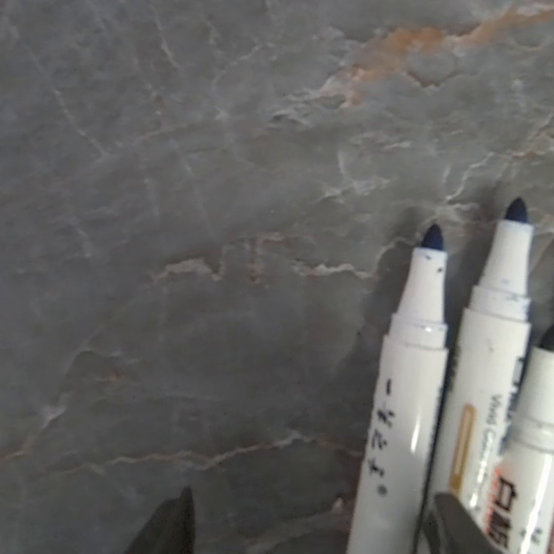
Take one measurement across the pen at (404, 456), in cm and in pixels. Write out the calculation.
Real size: about 1.4 cm
Opposite edges: (365, 450), (428, 461)
Size in the image = sqrt((428 - 365)^2 + (461 - 450)^2) = 64 px
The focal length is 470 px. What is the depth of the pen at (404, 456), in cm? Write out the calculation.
Distance from the camera = focal length * real size / size in the image = 470 * 1.4 / 64 = 10.3 cm
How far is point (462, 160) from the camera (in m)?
0.11
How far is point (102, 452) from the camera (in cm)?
10.4
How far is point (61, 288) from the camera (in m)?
0.10
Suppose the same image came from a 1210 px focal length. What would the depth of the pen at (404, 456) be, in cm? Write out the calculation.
Distance from the camera = focal length * real size / size in the image = 1210 * 1.4 / 64 = 26.5 cm
